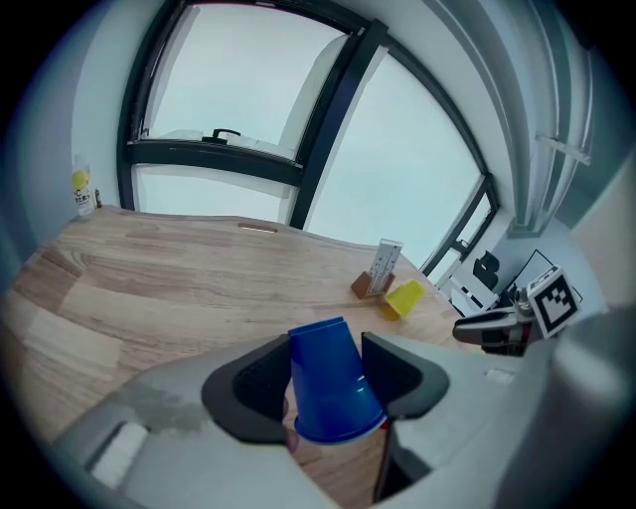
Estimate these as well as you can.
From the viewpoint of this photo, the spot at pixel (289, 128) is 0.536 m away.
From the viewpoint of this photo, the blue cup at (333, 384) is 0.094 m away.
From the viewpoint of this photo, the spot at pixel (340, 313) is 0.280 m away.
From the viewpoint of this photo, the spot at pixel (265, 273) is 0.294 m away.
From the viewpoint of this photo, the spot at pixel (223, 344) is 0.161 m away.
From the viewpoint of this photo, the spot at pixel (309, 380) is 0.097 m away.
